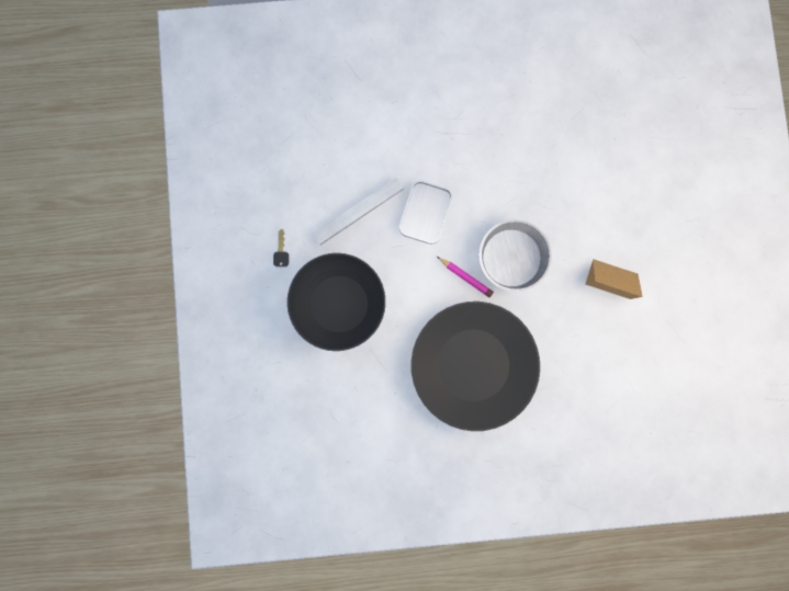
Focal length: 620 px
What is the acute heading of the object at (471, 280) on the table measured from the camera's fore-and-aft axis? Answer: 59 degrees.
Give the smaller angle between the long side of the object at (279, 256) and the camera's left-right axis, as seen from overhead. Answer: 89 degrees.
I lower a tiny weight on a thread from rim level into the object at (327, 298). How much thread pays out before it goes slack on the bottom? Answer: 1.7 inches.
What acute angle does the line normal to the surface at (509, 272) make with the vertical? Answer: 0 degrees.
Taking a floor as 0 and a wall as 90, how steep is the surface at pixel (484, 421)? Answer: 33 degrees.
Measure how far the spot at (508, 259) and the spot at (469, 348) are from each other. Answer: 5.0 inches.
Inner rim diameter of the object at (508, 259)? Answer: 3.4 inches.
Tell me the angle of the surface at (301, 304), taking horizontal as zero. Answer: 56 degrees.
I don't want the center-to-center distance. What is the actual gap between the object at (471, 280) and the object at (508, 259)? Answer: 0.4 inches.
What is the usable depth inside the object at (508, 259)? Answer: 1.0 inches.
